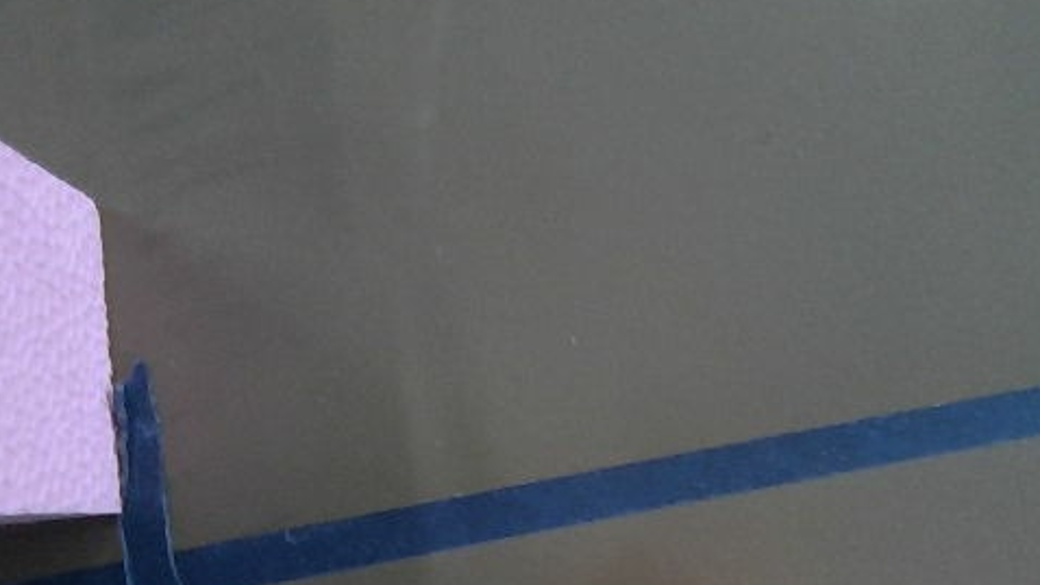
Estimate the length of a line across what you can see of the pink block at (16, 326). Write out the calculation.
Physical span: about 6.0 cm
Edge pixels: (16, 153), (16, 520)
Span in the image = 520 - 153 = 367 px
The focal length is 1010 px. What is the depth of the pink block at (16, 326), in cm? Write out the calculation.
Depth = focal length * physical span / span in the image = 1010 * 6.0 / 367 = 16.5 cm
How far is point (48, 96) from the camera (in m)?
0.197
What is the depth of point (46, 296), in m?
0.169
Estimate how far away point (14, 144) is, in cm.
19.6
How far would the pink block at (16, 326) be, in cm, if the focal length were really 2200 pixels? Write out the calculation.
Depth = focal length * physical span / span in the image = 2200 * 6.0 / 367 = 36.0 cm
